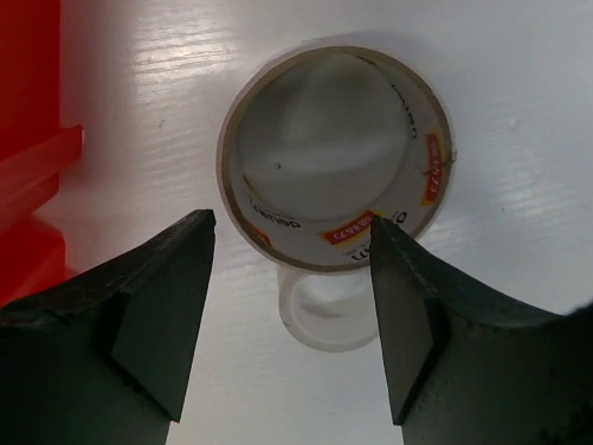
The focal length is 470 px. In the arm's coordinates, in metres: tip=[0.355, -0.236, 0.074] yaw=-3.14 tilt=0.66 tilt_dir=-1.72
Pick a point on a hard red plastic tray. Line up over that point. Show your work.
Hard red plastic tray: pixel (1, 149)
Spot straight below the gripper: (278, 179)
Error right in the picture ≈ -0.084 m
Error up in the picture ≈ 0.025 m
Picture right, in the arm's axes = (cos(yaw), sin(yaw)) = (cos(-3.14), sin(-3.14)) = (-1.000, -0.002)
Picture up, in the arm's axes = (-sin(yaw), cos(yaw)) = (0.002, -1.000)
Move = error right × picture right + error up × picture up = -0.084 × (-1.000, -0.002) + 0.025 × (0.002, -1.000) = (0.084, -0.025) m
New position = tip + move = (0.355, -0.236) + (0.084, -0.025) = (0.439, -0.261) m
Distance to move = √(0.084² + (-0.025)²) = 0.088 m
Lined up before moving (within 0.02 m)? 0.088 ≥ 0.02, so no
